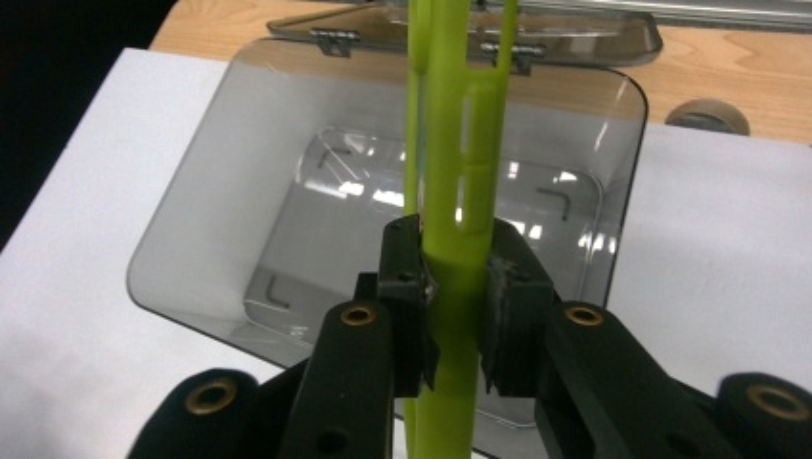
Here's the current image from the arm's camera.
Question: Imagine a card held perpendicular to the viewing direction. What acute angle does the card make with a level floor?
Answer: roughly 24 deg

